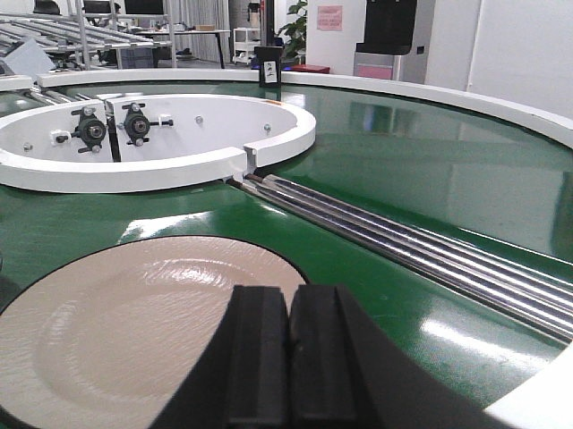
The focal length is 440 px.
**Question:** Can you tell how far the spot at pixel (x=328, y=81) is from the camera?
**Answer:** Somewhere near 151.9 cm.

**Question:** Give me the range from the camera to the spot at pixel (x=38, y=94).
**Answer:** Around 130.1 cm.

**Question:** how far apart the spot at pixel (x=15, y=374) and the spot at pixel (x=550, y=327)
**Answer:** Estimated: 39.2 cm.

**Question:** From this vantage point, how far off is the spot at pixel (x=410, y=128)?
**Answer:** Maybe 99.3 cm.

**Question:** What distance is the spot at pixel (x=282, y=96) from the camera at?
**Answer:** I'd estimate 133.8 cm.

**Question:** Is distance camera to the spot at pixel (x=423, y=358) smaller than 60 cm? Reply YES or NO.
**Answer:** YES

